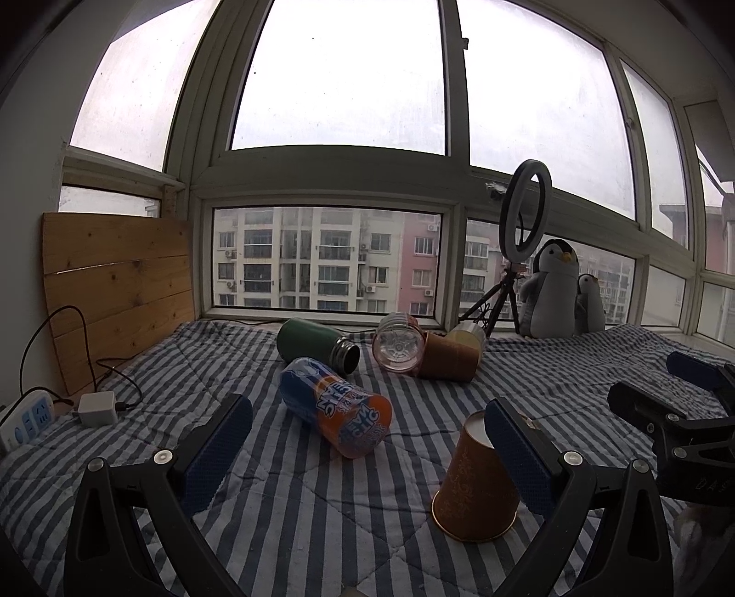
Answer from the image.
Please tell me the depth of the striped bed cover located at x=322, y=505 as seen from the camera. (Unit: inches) 7.1 in
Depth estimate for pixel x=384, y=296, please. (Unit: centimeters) 76.4 cm
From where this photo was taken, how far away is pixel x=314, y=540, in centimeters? 14.7 cm
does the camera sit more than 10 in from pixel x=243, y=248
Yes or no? Yes
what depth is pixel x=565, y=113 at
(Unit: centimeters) 63.2 cm
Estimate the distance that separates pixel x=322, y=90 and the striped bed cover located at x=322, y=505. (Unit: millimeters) 868 mm
